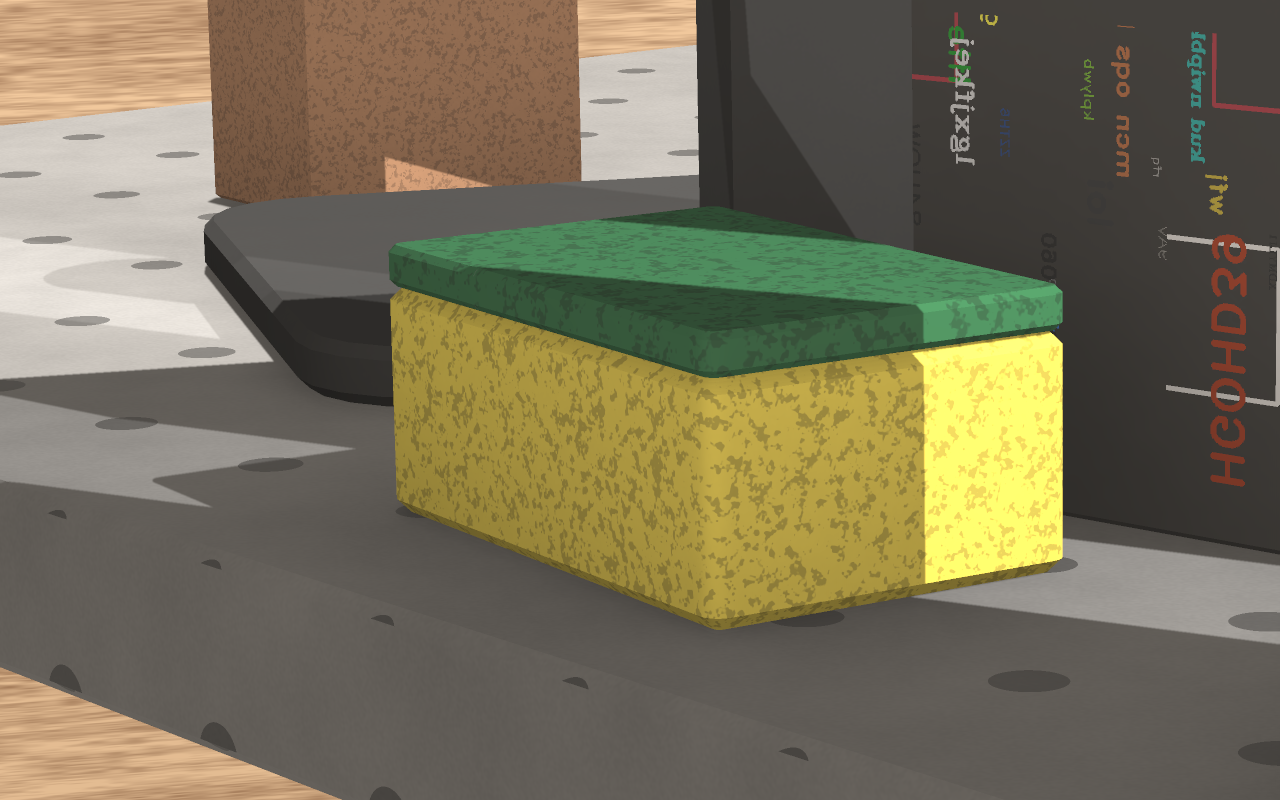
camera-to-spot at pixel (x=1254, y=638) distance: 53.0 centimeters
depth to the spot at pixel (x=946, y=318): 54.8 centimeters
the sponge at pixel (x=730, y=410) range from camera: 53.3 centimeters
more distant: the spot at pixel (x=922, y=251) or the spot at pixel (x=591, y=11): the spot at pixel (x=591, y=11)
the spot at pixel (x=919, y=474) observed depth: 55.0 centimeters
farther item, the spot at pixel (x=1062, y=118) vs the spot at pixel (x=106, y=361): the spot at pixel (x=106, y=361)
